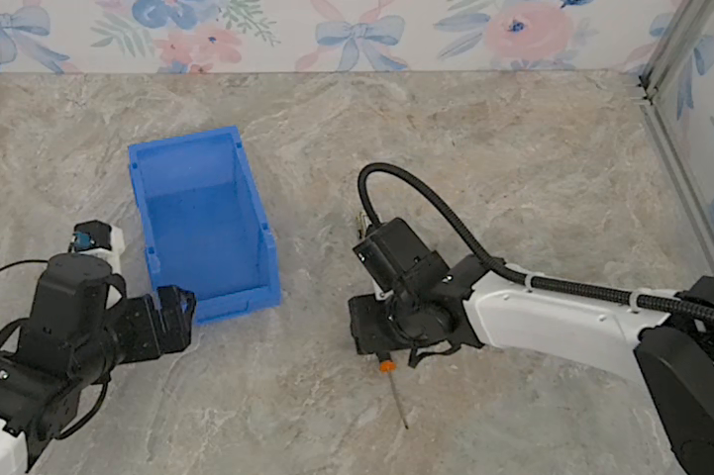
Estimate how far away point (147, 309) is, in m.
0.728
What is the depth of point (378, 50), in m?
1.224
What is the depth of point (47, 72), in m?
1.240
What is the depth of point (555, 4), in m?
1.154
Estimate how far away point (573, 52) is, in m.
1.223
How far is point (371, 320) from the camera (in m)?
0.845
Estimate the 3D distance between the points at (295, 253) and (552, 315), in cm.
47.3
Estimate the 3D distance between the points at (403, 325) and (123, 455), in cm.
35.9
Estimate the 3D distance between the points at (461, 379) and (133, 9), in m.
0.720
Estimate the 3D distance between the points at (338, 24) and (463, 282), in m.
0.604
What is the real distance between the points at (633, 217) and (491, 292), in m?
0.530
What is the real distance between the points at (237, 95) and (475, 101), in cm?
38.8
